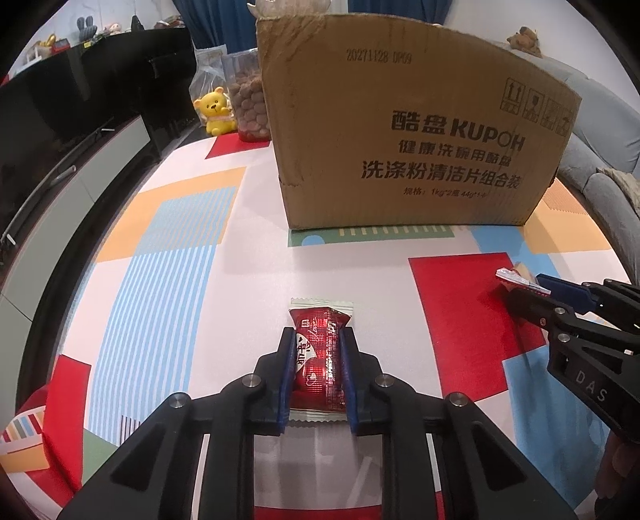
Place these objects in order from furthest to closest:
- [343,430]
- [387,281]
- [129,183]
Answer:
[129,183] → [387,281] → [343,430]

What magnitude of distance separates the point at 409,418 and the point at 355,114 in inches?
5.38

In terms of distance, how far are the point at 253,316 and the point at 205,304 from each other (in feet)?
0.125

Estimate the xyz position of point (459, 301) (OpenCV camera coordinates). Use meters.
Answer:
(0.095, 0.020, 0.143)

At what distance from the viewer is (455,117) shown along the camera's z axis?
0.344 ft

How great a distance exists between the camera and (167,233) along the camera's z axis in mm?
206

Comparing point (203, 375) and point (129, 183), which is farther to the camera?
point (129, 183)

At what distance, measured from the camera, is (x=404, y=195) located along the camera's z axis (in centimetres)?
15.7

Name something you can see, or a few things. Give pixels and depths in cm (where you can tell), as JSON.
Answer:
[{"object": "yellow bear toy", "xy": [216, 112], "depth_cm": 32.1}, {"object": "bench", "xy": [248, 288], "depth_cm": 16.2}, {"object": "red foil-wrapped snack packet", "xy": [318, 356], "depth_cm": 10.6}, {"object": "big brown cardboard box", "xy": [416, 132], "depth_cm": 11.7}, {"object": "black cabinet", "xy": [80, 92]}]

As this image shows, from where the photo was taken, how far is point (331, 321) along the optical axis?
0.385 feet

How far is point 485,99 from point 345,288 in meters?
0.152

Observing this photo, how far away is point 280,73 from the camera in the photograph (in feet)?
0.295

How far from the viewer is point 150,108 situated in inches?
42.97

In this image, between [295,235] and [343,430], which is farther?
[295,235]

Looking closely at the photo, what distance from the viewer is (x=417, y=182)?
14.8cm

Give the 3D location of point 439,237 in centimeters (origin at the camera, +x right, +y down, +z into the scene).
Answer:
(9.7, -2.7, 17.7)

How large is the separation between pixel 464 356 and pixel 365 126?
0.471 feet

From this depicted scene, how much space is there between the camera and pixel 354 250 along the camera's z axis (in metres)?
0.175
